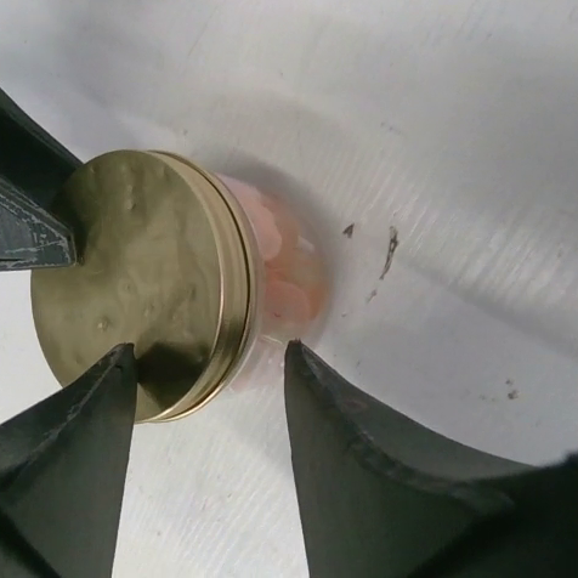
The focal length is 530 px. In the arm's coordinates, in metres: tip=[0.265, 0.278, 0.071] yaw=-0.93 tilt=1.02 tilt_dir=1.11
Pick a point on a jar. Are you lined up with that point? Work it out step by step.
Jar: pixel (194, 283)
Where the gripper would land, going straight down: (211, 354)
Gap right in the picture: about 0.003 m
Gap up in the picture: about 0.020 m
Picture right, in the arm's axes = (cos(yaw), sin(yaw)) = (cos(-0.93), sin(-0.93)) = (0.598, -0.802)
Picture up, in the arm's axes = (-sin(yaw), cos(yaw)) = (0.802, 0.598)
Move = gap right * picture right + gap up * picture up = 0.003 * (0.598, -0.802) + 0.020 * (0.802, 0.598) = (0.018, 0.010) m
New position = tip + move = (0.265, 0.278) + (0.018, 0.010) = (0.283, 0.288) m
Length of the move = sqrt(0.018^2 + 0.010^2) = 0.021 m
Lined up (within 0.02 m)? 0.021 >= 0.02, so no
